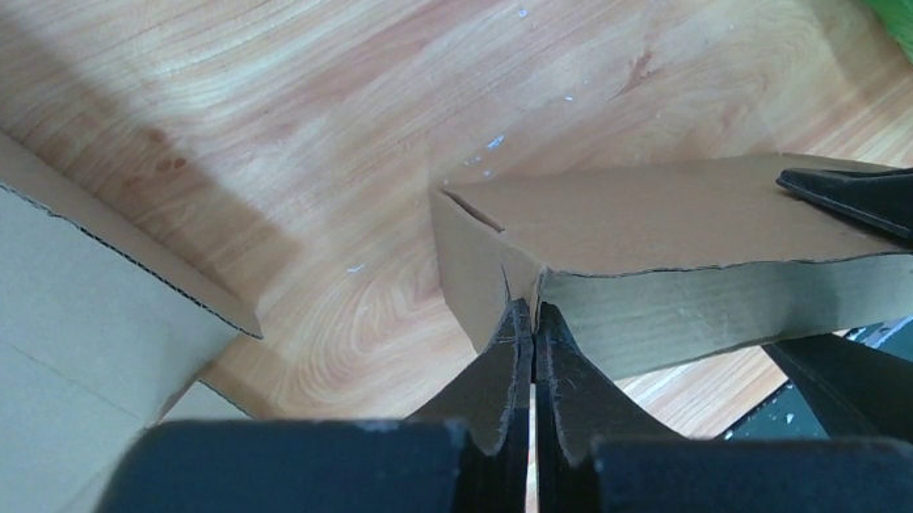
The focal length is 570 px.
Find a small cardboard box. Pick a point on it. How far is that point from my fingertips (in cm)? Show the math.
Where the fingertips would meet: at (534, 313), depth ≈ 14.9 cm
Small cardboard box: at (690, 266), depth ≈ 14.4 cm
Ahead = object depth − fingertip depth = 14.4 − 14.9 = -0.5 cm
Right of the fingertips ≈ 4.0 cm
Down from the fingertips ≈ -1.2 cm
Straight-line distance = √(ahead² + right² + down²) = √((-0.5)² + 4.0² + (-1.2)²) = 4.2 cm
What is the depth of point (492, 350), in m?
0.108
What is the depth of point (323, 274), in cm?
23.2
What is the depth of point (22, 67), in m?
0.185
